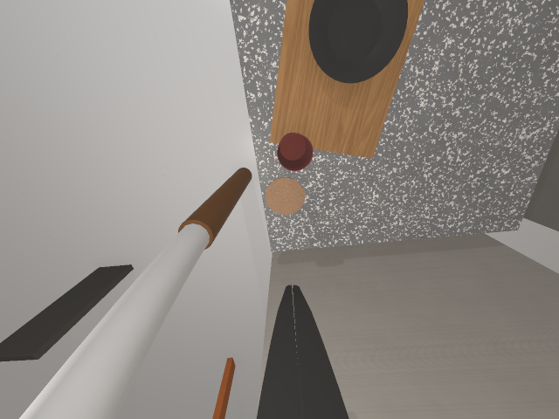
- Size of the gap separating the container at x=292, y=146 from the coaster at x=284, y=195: 4 centimetres
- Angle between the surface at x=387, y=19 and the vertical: 64°
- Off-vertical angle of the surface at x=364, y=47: 90°
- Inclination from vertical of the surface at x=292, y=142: 90°
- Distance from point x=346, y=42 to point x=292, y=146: 20 centimetres
